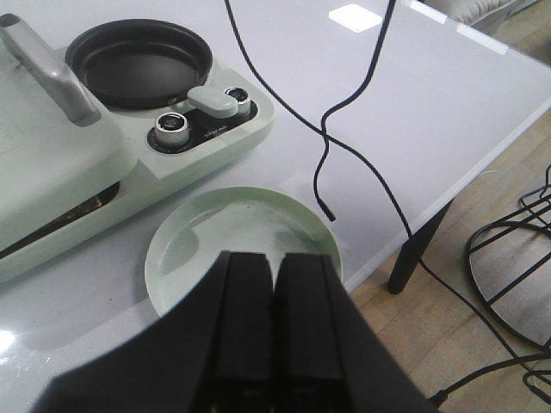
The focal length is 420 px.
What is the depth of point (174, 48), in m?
0.556
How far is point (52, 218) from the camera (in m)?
0.341
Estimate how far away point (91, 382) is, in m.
0.062
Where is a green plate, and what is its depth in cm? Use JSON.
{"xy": [242, 218], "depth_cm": 45.1}
